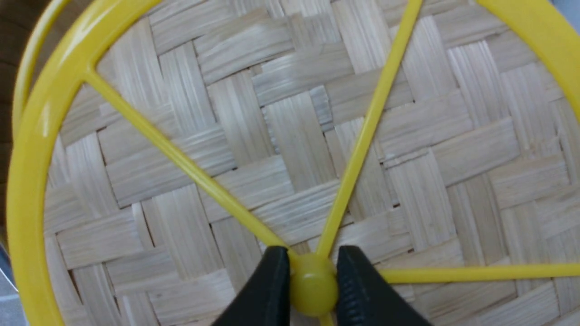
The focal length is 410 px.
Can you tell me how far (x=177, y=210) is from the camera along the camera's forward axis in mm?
121

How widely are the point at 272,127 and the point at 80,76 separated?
60 mm

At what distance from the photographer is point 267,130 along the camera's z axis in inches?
4.65

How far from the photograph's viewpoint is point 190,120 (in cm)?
12.0

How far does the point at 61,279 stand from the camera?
126 millimetres

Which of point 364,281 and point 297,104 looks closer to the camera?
point 364,281

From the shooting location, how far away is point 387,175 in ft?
0.386

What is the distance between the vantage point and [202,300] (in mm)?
122

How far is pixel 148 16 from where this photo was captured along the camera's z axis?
0.123 m

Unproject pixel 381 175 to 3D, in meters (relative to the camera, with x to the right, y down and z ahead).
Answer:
(0.024, 0.002, 0.118)

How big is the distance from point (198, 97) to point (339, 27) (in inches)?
1.78

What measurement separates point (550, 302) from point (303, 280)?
0.073 m

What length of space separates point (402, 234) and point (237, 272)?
0.049 meters

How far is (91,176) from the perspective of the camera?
0.404 ft

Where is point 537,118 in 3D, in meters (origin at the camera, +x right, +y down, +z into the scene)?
(0.068, -0.015, 0.118)

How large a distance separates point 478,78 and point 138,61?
0.099 m

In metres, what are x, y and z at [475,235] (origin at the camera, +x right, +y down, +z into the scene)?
(0.051, 0.019, 0.119)

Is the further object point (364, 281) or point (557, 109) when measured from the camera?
point (557, 109)

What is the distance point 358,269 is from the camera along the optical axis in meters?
0.098

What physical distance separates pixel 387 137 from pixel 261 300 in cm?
5.9
